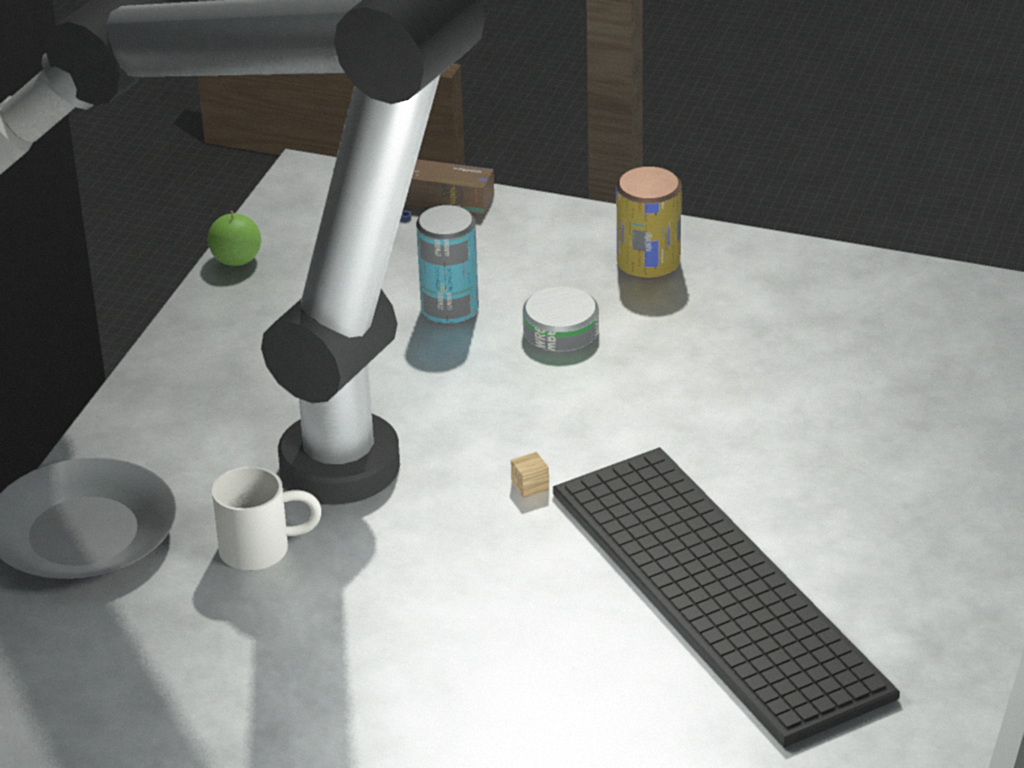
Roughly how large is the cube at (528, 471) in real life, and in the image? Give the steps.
Real span ≈ 4.1 cm
Opposite edges: (524, 455), (535, 493)
Apparent span = √((535 - 524)² + (493 - 455)²) = 40 px
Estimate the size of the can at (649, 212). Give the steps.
Real span ≈ 12.7 cm
Opposite edges: (649, 167), (649, 278)
Apparent span = 278 - 167 = 111 px
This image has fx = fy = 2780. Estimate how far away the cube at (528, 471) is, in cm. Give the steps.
Distance = focal length × real span / apparent span = 2780 × 4.1 / 40 = 284.9 cm
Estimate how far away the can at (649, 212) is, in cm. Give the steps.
Distance = focal length × real span / apparent span = 2780 × 12.7 / 111 = 318.1 cm
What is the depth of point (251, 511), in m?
2.743
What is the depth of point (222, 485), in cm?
278.9
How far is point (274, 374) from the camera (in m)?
2.809
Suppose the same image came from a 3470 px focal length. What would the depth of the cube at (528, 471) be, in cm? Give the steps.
Distance = focal length × real span / apparent span = 3470 × 4.1 / 40 = 355.7 cm
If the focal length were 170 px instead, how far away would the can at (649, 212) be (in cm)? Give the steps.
Distance = focal length × real span / apparent span = 170 × 12.7 / 111 = 19.5 cm
